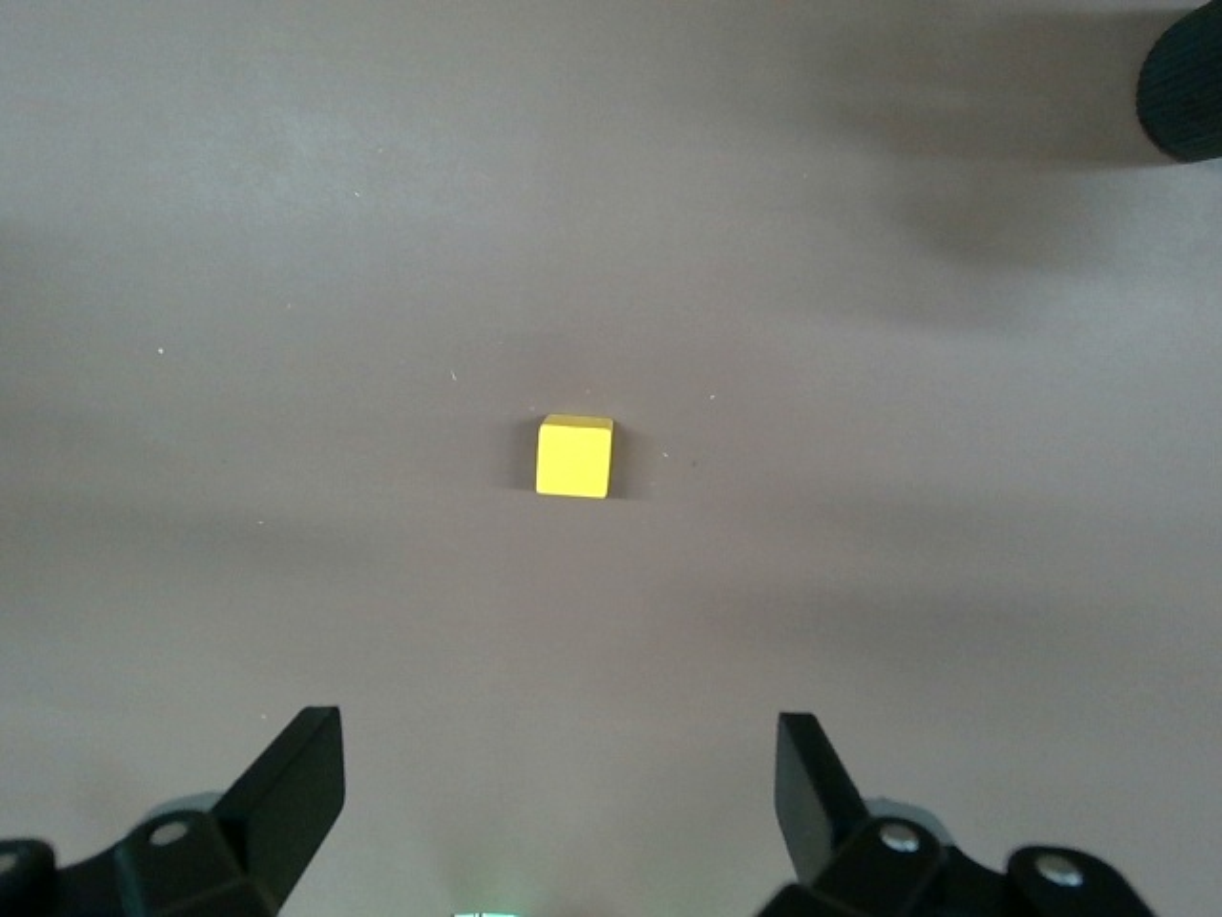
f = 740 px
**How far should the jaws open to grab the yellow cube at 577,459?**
5.4 cm

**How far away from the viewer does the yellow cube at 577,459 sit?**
51.1 cm

